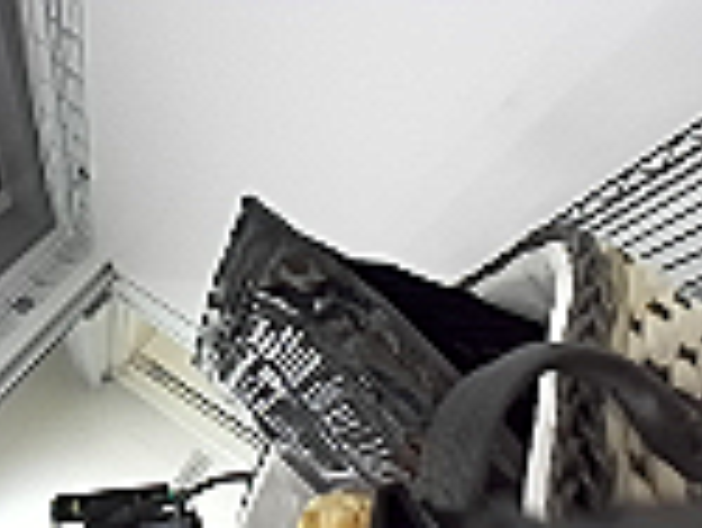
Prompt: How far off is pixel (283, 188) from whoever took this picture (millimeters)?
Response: ~882 mm

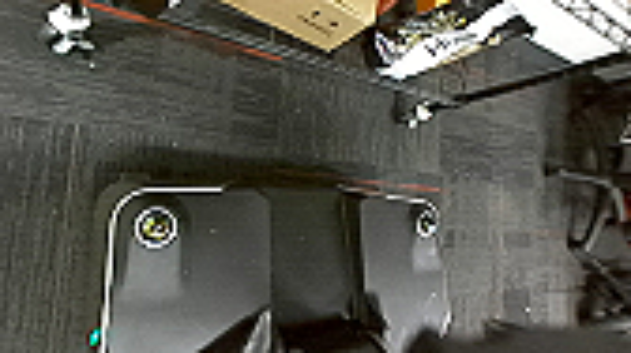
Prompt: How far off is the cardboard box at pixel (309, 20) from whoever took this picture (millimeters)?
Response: ~602 mm

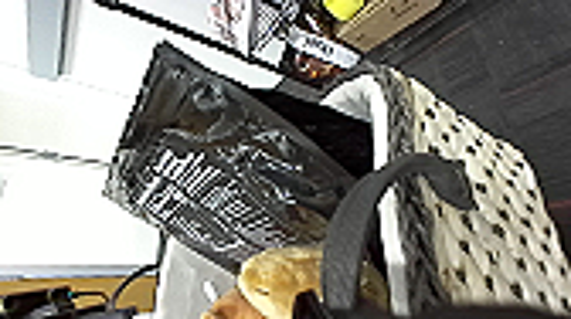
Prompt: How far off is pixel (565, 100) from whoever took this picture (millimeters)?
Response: ~383 mm

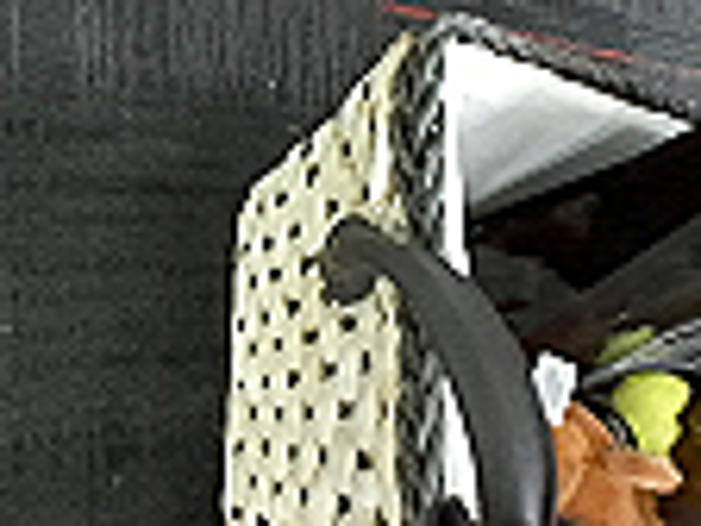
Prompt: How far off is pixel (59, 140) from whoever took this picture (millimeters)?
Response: ~390 mm

